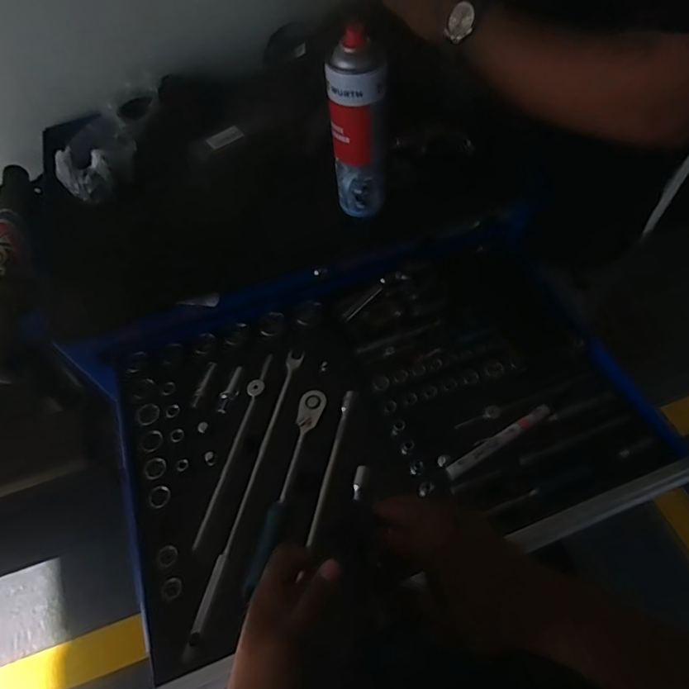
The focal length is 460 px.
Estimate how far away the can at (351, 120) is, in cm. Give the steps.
Edge pixels: (355, 22), (355, 218)
Real size ≈ 23.7 cm
Apparent size = 218 - 22 = 196 px
Depth = focal length · real size / apparent size = 460 · 23.7 / 196 = 55.6 cm
